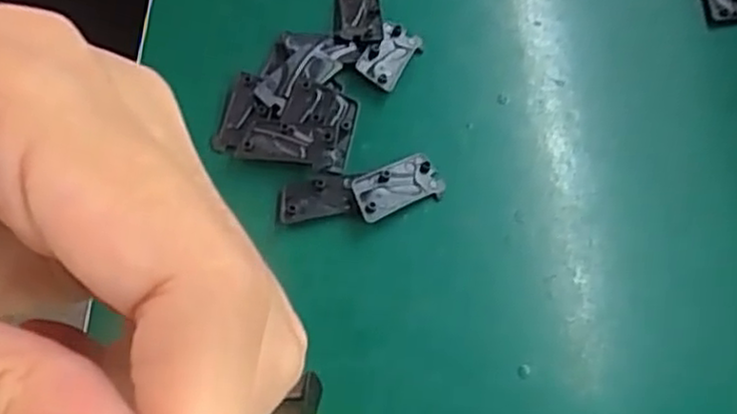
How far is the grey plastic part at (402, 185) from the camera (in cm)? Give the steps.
Endpoints: (354, 204), (437, 171)
Real span ~ 3.1 cm
Span in the image = sqrt((437 - 354)**2 + (204 - 171)**2) = 89 px
Focal length ~ 720 px
Distance from the camera = focal length * real span / span in the image = 720 * 3.1 / 89 = 25.1 cm
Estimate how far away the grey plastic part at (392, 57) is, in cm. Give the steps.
Endpoints: (405, 30), (368, 82)
Real span ~ 2.5 cm
Span in the image = sqrt((405 - 368)**2 + (82 - 30)**2) = 64 px
Distance from the camera = focal length * real span / span in the image = 720 * 2.5 / 64 = 28.1 cm
